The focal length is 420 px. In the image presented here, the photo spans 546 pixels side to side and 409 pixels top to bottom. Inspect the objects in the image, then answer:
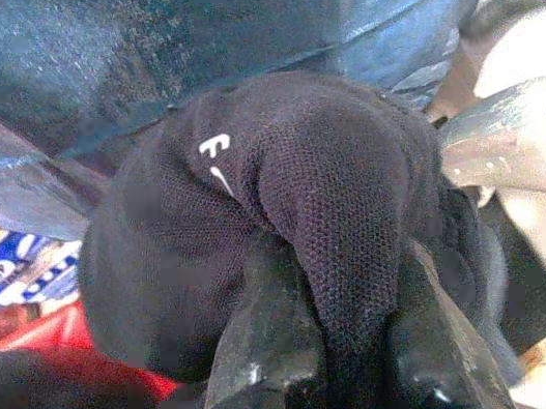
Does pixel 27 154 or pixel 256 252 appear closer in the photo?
pixel 256 252

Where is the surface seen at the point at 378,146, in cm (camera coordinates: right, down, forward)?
(1.9, -1.0, 7.4)

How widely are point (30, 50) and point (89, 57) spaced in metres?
0.026

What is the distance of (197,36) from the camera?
22.8 cm

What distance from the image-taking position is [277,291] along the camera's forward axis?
0.066m

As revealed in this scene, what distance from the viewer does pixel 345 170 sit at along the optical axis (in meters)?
0.070

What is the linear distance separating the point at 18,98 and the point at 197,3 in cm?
10.0

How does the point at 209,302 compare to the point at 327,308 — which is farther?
the point at 209,302

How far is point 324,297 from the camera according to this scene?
0.207 ft

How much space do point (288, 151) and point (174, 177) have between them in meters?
0.049

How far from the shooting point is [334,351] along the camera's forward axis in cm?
6.3

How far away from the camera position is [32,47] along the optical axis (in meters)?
0.192

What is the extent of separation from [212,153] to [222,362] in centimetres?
5.1

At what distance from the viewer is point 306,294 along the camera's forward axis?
0.216ft

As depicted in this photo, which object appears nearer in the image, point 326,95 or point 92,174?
point 326,95

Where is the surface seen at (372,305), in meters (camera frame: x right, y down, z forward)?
(0.015, 0.015, 0.063)

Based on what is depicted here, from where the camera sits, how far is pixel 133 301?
5.70 inches

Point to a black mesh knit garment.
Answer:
[335,192]
